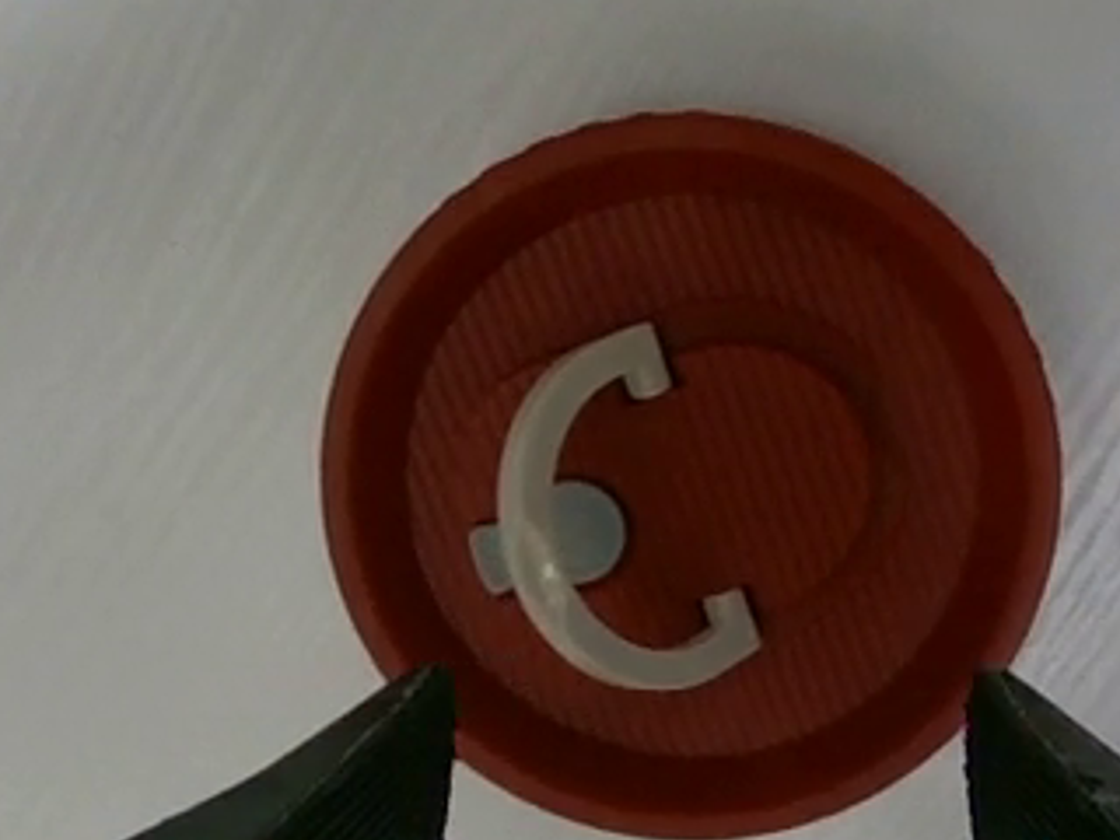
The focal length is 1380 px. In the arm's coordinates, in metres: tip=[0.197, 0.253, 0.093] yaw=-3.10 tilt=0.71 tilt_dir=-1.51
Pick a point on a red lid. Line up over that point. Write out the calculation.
Red lid: pixel (848, 456)
Going straight down, the gripper lands at: (713, 564)
Gap right in the picture ≈ 0.021 m
Gap up in the picture ≈ 0.017 m
Picture right, in the arm's axes = (cos(yaw), sin(yaw)) = (cos(-3.10), sin(-3.10)) = (-0.999, -0.042)
Picture up, in the arm's axes = (-sin(yaw), cos(yaw)) = (0.042, -0.999)
Move = gap right · picture right + gap up · picture up = 0.021 · (-0.999, -0.042) + 0.017 · (0.042, -0.999) = (-0.020, -0.018) m
Target = tip + move = (0.197, 0.253) + (-0.020, -0.018) = (0.177, 0.235) m
Distance to move = √((-0.020)² + (-0.018)²) = 0.027 m
Lined up before the move (within 0.02 m)? 0.027 ≥ 0.02, so no
